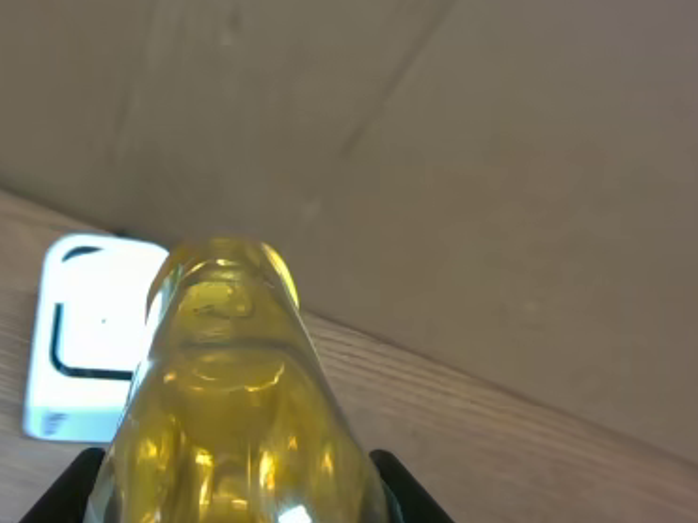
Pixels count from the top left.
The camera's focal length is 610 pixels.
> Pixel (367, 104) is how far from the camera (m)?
0.366 meters
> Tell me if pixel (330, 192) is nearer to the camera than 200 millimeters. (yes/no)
no
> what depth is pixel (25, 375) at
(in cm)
39.6 centimeters
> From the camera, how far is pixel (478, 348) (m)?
0.548 meters
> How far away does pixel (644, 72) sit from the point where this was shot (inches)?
13.1 inches
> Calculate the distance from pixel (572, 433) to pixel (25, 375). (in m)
0.475 meters
